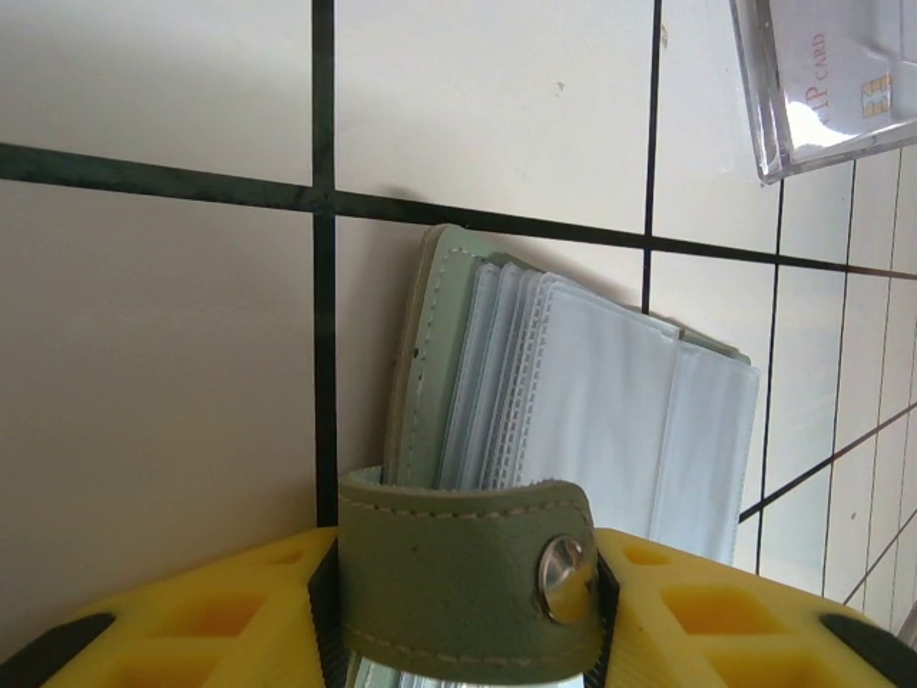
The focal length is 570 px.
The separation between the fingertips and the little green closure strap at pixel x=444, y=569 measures 24 mm.
